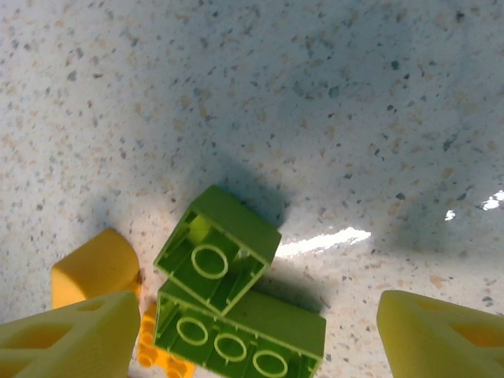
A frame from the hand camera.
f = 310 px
is the lime-green lego seen at [221, 247] thinner than 5 centimeters across
Return a boolean.
true

Order the lime-green lego seen at [221, 247] and the orange lego seen at [147, 354] by distance to the camera: which is closest?
the lime-green lego

